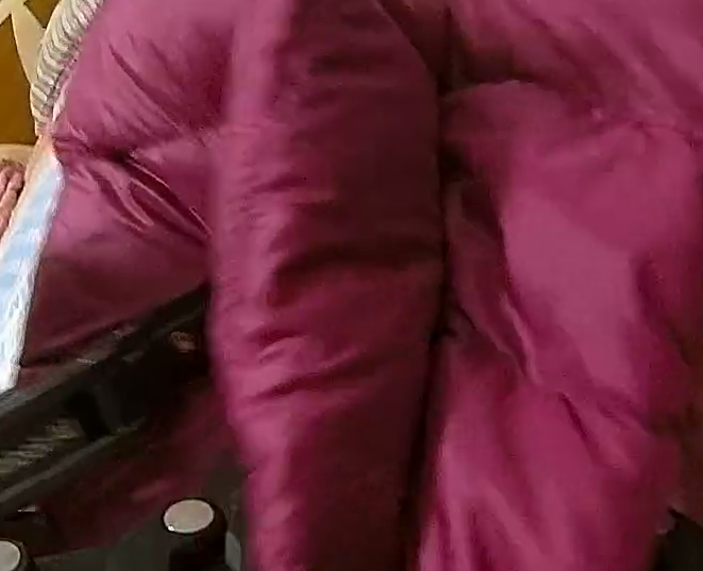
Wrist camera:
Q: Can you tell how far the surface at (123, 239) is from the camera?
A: 140 mm
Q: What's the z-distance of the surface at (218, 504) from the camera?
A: 84 mm
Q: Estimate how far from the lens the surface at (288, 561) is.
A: 75 mm
